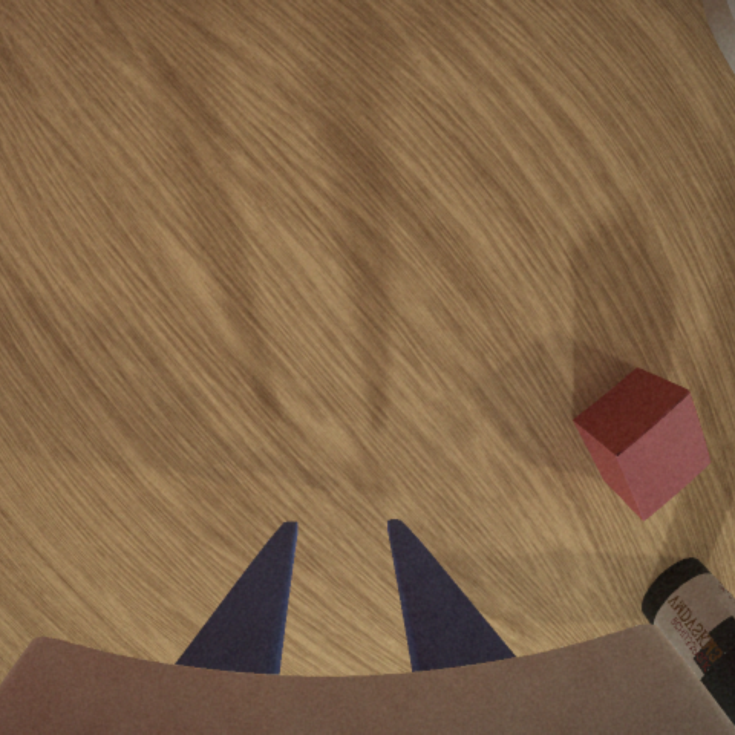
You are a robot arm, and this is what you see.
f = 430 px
Measure how far the bottle @ (715, 643) sits above or below the gripper's centerline in the wrist view. [inches] Leave out the unit. Count up as positive.
-2.2
Measure how far the cube @ (645, 440) sits above or below the gripper's centerline in the wrist view. [inches] Leave out the unit. Positive means up.
1.4
Measure how far the point at (363, 461) sits above or below the gripper's centerline in the wrist view. [inches] Leave out the unit. Count up as positive.
0.6
Measure how far the point at (576, 634) sits above or below the gripper's centerline in the wrist view. [inches] Leave out the unit. Use signs: + is up.
-3.5
